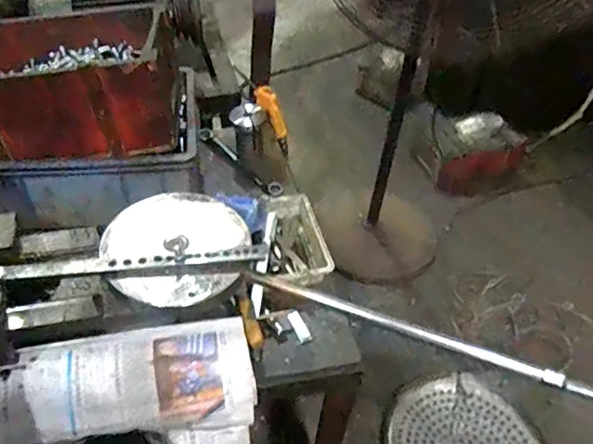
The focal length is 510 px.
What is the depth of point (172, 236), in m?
0.632
